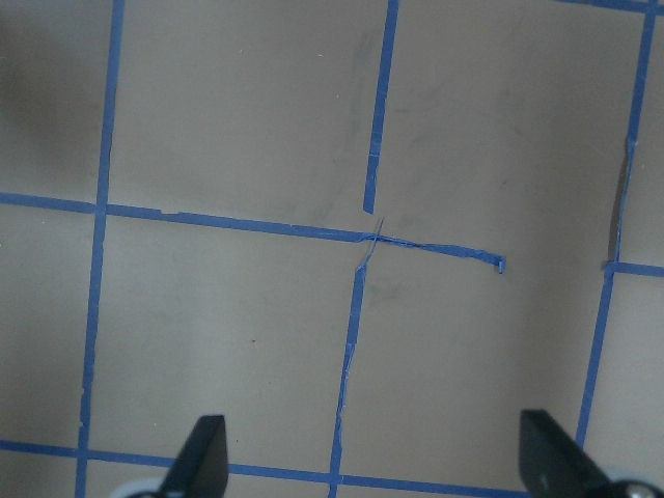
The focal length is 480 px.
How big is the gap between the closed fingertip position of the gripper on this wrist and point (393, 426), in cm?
33.6

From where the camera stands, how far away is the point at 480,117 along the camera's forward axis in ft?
1.460

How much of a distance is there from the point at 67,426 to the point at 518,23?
1.868ft

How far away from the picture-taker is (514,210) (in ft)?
1.491

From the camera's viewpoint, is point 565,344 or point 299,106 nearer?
point 299,106

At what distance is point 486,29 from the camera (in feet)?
1.434

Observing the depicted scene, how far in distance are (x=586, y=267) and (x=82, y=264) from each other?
478mm

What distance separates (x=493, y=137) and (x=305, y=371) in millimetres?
284

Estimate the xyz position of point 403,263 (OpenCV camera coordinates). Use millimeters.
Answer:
(66, 12, 457)

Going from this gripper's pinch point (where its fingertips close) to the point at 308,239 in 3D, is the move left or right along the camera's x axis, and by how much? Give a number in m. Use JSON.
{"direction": "left", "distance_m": 0.035}

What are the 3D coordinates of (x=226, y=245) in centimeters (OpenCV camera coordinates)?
(-10.0, -0.5, 45.1)

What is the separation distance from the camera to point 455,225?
0.455 metres

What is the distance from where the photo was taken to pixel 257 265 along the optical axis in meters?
0.454

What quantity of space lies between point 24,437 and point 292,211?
1.118ft

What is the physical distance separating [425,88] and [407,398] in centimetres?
29.5

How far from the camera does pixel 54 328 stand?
454 mm

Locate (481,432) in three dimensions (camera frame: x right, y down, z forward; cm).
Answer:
(14.7, 17.9, 47.6)

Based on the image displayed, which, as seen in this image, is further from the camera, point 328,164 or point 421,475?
point 421,475

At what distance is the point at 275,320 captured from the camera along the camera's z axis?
0.459 m

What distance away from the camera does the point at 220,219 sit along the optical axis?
449 mm

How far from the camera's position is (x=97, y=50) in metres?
0.430

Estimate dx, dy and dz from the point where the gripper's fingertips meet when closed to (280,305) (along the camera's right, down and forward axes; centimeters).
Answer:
(-6.2, -0.6, 29.8)

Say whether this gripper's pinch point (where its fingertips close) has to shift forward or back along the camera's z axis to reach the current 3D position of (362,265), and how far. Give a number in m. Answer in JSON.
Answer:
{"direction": "forward", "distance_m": 0.296}

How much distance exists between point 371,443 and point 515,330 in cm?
17.8
